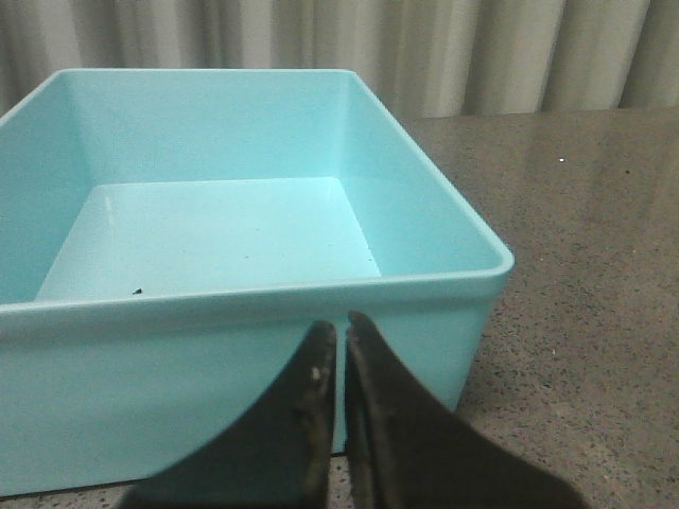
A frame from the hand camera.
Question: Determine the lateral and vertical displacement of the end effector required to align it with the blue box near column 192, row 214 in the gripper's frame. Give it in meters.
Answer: Left by 0.115 m, down by 0.063 m

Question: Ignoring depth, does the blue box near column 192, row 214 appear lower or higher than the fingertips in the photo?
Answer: Higher

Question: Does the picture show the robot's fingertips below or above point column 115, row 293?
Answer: Below

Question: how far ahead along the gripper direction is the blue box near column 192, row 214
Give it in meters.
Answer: Approx. 0.308 m

